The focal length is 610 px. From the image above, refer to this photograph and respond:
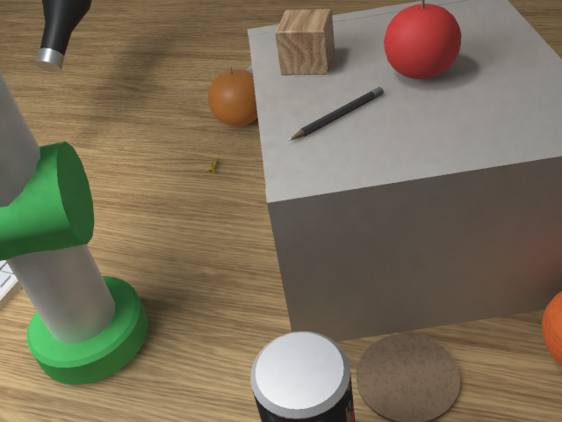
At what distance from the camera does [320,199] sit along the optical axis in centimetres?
44.6

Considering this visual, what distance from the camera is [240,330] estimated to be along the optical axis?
1.920 ft

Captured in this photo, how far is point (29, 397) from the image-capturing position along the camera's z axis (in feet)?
1.835

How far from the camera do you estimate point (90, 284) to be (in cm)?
53.2

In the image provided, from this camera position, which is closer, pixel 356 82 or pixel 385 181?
pixel 385 181

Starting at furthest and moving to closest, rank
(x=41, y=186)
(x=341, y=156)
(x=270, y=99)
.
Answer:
(x=270, y=99), (x=341, y=156), (x=41, y=186)

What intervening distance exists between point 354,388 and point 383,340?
5.3 cm

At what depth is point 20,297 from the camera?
655 mm

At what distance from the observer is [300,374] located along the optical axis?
399 millimetres

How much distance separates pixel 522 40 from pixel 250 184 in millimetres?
339

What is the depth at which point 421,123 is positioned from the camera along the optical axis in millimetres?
493

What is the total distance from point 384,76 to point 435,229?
157 millimetres

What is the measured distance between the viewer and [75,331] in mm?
544

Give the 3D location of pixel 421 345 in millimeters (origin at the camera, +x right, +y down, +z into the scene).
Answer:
(123, 118, 542)

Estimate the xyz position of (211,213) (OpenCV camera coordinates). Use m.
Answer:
(-0.081, 0.003, 0.717)

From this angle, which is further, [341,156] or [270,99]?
[270,99]

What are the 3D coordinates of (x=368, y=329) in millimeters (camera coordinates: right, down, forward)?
(79, 106, 553)

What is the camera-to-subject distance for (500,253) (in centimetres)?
50.2

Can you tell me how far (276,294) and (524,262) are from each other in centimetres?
23.4

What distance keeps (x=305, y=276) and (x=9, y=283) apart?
346 mm

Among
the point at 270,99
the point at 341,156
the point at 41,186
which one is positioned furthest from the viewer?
the point at 270,99

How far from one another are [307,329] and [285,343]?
5.07 inches
